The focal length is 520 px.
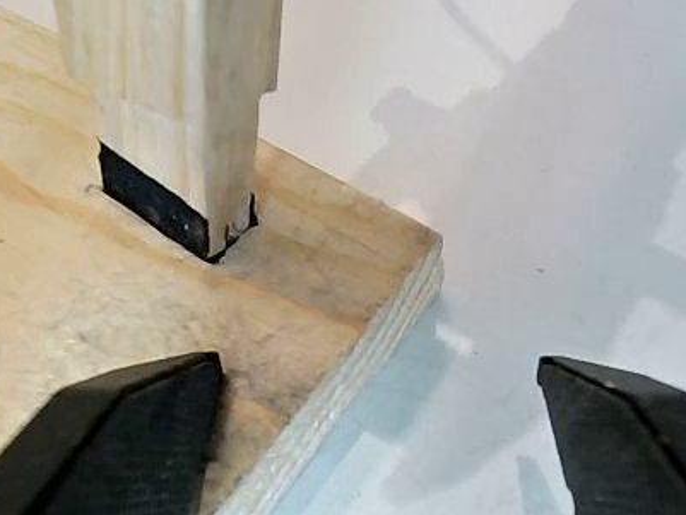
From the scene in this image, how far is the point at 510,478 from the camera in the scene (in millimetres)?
112

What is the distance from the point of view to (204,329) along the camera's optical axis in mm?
107

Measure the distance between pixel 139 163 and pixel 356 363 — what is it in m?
0.061

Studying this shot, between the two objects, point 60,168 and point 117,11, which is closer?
point 117,11

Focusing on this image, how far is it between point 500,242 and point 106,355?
0.106 m

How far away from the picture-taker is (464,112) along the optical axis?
0.597 feet

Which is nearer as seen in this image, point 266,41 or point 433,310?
point 266,41

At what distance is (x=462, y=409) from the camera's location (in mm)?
121

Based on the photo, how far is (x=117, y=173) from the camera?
0.121 m

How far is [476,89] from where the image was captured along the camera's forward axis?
187 mm

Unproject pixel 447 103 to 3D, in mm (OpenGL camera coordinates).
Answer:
(36, 52, -185)

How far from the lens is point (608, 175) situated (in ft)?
0.529

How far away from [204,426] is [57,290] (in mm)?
50

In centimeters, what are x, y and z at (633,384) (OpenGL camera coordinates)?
(4.3, -1.8, -7.2)

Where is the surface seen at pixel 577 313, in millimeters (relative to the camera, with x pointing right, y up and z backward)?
(63, -15, -135)

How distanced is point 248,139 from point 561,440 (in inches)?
3.23

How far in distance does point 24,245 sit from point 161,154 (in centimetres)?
4.2

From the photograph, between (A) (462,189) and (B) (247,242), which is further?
(A) (462,189)

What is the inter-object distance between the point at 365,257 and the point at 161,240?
0.046 metres

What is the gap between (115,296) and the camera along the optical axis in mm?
113

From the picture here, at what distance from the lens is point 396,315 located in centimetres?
11.8
